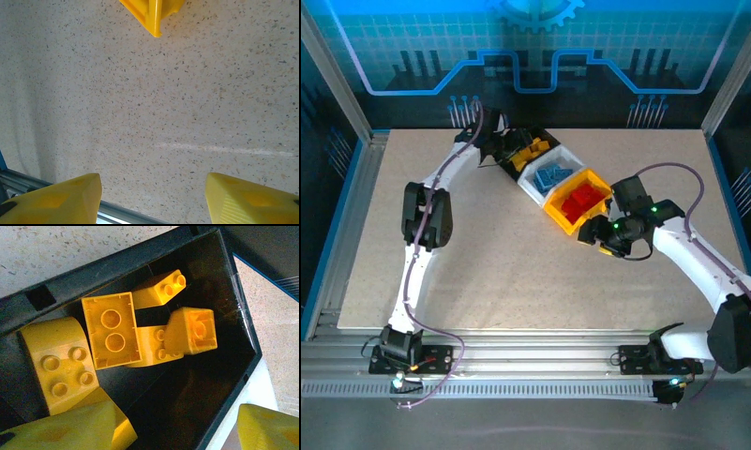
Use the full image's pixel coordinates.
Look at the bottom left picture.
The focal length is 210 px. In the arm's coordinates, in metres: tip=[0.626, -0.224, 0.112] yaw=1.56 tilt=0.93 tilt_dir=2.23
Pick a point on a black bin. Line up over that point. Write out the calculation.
Black bin: pixel (124, 261)
Where the gripper would land: (105, 391)
Error right in the picture ≈ -0.021 m (as if seen from straight overhead; perspective puts the point's pixel right of the landing spot)
Error up in the picture ≈ 0.066 m
Picture right, in the arm's axes = (cos(yaw), sin(yaw)) = (cos(1.56), sin(1.56)) = (0.011, 1.000)
Picture up, in the arm's axes = (-sin(yaw), cos(yaw)) = (-1.000, 0.011)
Move = error right × picture right + error up × picture up = -0.021 × (0.011, 1.000) + 0.066 × (-1.000, 0.011) = (-0.066, -0.020) m
Goal = tip + move = (0.626, -0.224) + (-0.066, -0.020) = (0.560, -0.244) m
Length of the move = √((-0.066)² + (-0.020)²) = 0.069 m
Already lined up (within 0.02 m)? 0.069 ≥ 0.02, so no
